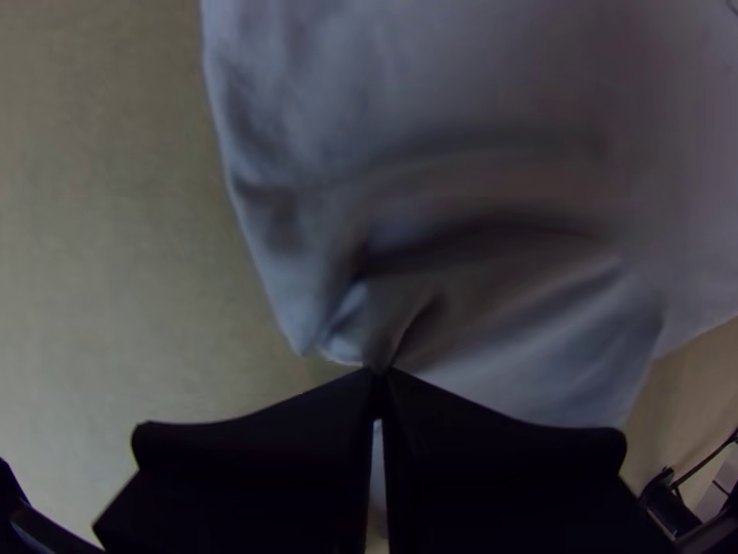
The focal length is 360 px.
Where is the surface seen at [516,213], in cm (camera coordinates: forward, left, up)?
(12.6, -5.6, 2.4)

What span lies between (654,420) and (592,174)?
0.189 metres

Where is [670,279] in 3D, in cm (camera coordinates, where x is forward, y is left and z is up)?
(14.4, -16.7, -0.1)

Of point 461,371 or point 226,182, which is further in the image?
point 461,371

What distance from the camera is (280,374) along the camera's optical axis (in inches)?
5.25

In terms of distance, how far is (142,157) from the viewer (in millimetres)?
110

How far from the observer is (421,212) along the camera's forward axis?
0.121 m

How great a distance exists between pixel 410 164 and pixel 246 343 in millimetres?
89

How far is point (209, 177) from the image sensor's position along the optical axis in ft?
0.379

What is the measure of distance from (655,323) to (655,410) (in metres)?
0.080

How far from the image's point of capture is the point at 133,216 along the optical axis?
114mm

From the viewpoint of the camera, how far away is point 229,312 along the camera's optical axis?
0.413 feet

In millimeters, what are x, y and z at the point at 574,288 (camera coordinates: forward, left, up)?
(133, -87, -5)

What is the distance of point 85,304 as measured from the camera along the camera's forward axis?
0.384 ft

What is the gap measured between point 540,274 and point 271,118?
0.116 meters

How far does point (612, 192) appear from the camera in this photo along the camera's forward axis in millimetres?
129

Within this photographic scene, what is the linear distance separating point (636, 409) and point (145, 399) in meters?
0.277

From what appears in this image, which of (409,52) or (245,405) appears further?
(245,405)

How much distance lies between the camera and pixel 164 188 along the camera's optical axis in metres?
0.114

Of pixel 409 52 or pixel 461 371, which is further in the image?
pixel 461 371

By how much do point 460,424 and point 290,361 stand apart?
9.1cm
